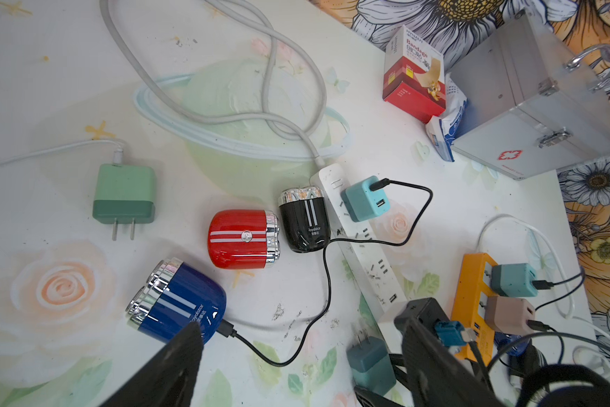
How much approach distance remains between the fingertips and the blue electric shaver located at x=180, y=301 in centimetres?
Answer: Approx. 7.5cm
What is the current distance between the fingertips and the red shaver located at x=243, y=239 in centimetres?
Answer: Approx. 14.7cm
How much lateral travel brings the tool tip in line with the white power strip located at x=361, y=254 in centimetres?
Answer: Right 6.9cm
How far does the arm still need to advance before the fingertips are even with the white power strip located at x=361, y=254 in centimetres?
Answer: Approx. 16.7cm
Quick check: fingertips to the black shaver located at x=304, y=224, along the approach axis, how far in centimetres?
Answer: Approx. 15.9cm
Tell me the gap between the fingertips and the orange strip located at x=472, y=289. Measure in centimetres.
Answer: Approx. 37.2cm
